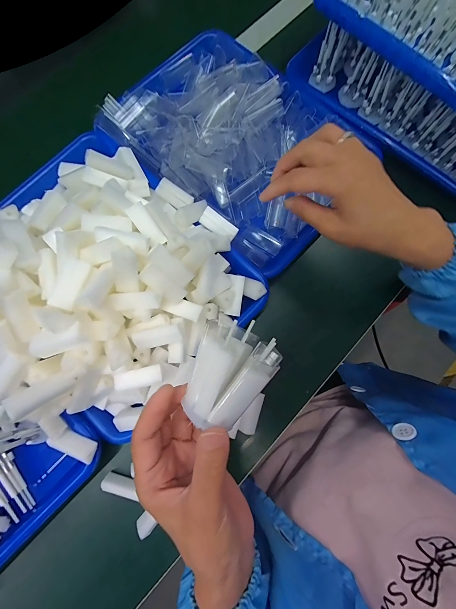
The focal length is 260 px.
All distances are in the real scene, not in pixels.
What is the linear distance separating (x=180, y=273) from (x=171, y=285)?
0.01 metres

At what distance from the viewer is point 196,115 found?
331 millimetres

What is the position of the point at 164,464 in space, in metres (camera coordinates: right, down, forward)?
(-0.046, 0.117, 0.191)

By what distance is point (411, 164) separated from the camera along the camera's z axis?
0.35 meters

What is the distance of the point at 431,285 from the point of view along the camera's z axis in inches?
9.69

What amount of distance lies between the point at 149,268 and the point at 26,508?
0.905ft

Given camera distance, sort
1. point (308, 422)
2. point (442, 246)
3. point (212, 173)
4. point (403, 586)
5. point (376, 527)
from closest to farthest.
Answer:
point (403, 586), point (376, 527), point (442, 246), point (212, 173), point (308, 422)

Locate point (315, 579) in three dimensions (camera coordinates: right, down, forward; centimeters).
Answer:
(6.3, 19.9, 18.9)

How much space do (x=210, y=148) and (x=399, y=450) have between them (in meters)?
0.39

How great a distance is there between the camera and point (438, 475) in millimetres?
198

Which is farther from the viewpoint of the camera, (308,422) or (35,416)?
(308,422)

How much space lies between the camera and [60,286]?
22.5cm

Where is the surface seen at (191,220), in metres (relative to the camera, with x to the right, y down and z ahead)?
(-0.043, -0.099, 0.307)

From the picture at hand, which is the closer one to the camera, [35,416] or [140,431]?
[140,431]

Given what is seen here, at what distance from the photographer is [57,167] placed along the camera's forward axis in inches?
13.37

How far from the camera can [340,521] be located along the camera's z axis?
0.22 metres

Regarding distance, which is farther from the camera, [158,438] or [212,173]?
[212,173]

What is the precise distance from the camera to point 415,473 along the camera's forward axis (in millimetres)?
216

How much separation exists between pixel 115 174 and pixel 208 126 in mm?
132

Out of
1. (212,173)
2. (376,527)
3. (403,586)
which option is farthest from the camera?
(212,173)

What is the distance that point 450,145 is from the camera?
0.33 metres

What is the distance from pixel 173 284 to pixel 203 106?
0.793ft

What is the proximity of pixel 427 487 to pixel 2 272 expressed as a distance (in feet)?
1.26
